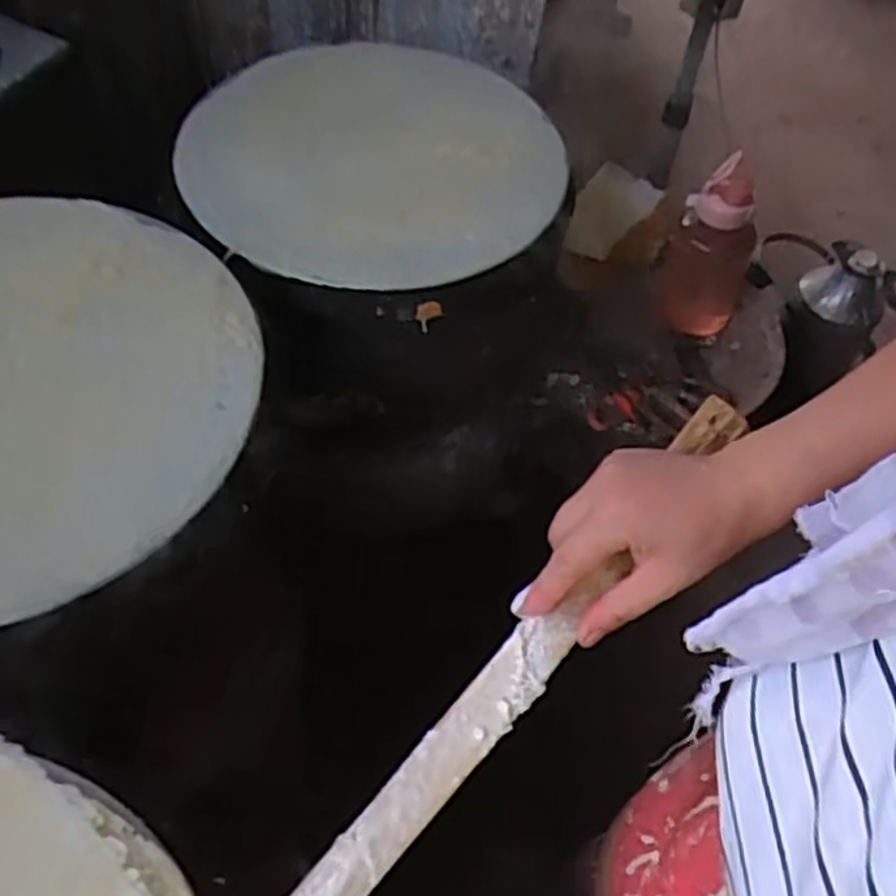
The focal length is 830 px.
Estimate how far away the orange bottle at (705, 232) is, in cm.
113.0
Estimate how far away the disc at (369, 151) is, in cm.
76.2
